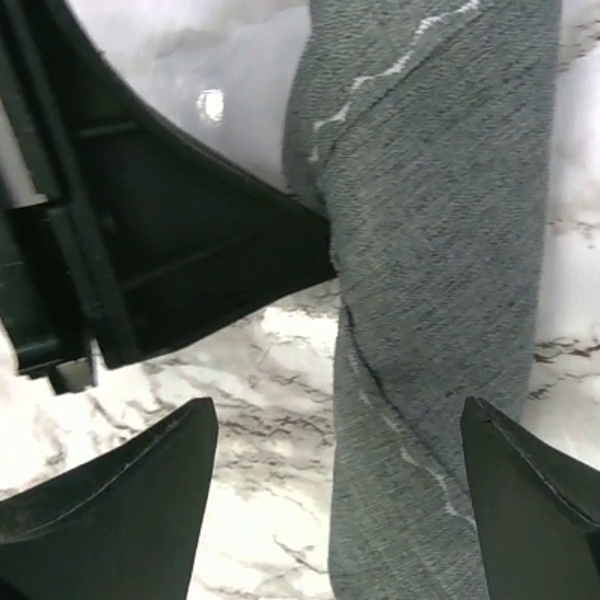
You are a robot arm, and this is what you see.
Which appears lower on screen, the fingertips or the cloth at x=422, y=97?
The fingertips are lower in the photo.

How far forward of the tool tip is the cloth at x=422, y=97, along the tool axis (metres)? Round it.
That'd be 0.06m.

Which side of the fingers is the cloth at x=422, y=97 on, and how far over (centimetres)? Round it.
Something like 2cm right.

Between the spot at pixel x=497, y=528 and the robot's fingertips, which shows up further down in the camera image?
In the camera image, the spot at pixel x=497, y=528 appears further down.

